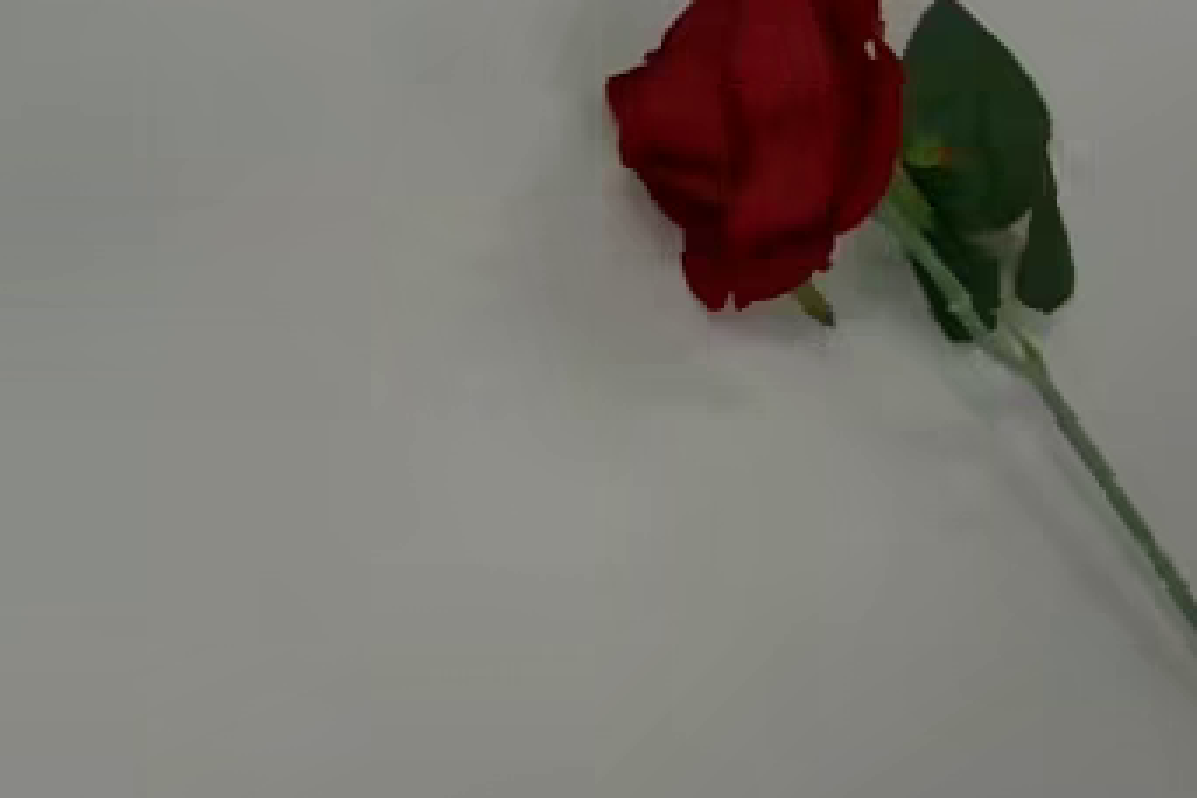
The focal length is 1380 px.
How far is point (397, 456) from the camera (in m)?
0.337
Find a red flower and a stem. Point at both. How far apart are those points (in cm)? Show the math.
Red flower: pixel (775, 120), depth ≈ 32.8 cm
Stem: pixel (1020, 355), depth ≈ 41.3 cm
Gap across the image ≈ 10.3 cm
Depth gap = 41.3 - 32.8 = 8.5 cm
Total distance = sqrt(gap across the image^2 + depth gap^2) = sqrt(10.3^2 + 8.5^2) = 13.4 cm
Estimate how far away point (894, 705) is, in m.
0.373
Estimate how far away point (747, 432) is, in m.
0.375
